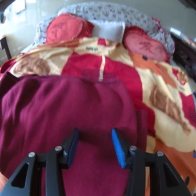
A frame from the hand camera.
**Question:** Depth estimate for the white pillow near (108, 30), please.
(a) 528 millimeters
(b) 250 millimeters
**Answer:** a

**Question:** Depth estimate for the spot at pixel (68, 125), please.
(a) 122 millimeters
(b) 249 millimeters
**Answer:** a

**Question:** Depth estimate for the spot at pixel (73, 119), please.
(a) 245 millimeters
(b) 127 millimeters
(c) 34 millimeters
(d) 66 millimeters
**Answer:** b

